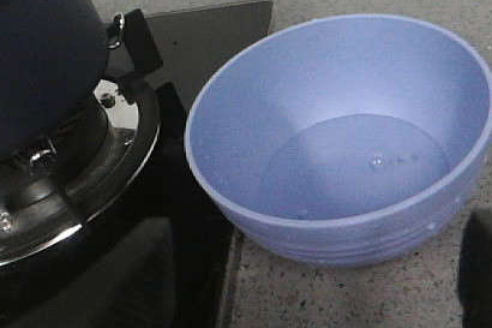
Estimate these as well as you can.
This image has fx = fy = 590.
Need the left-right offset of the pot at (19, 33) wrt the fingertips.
left: 14.1 cm

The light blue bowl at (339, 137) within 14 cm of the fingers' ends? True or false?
false

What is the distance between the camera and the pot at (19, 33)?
~28.0 cm

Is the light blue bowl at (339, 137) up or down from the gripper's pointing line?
down

